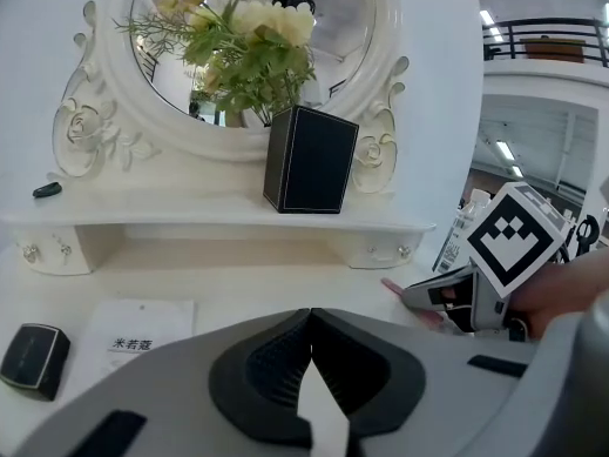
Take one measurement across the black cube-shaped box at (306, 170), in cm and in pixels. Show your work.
True size ~ 11.7 cm
Endpoints: (298, 213), (318, 110)
Size in the image = sqrt((318 - 298)**2 + (213 - 110)**2) = 105 px
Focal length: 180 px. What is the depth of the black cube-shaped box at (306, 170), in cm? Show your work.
Depth = focal length * true size / size in the image = 180 * 11.7 / 105 = 20.1 cm
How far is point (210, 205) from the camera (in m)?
0.196
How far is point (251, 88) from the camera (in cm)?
26.7
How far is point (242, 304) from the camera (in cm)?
17.9
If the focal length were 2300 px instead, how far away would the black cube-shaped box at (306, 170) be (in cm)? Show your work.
Depth = focal length * true size / size in the image = 2300 * 11.7 / 105 = 256.3 cm
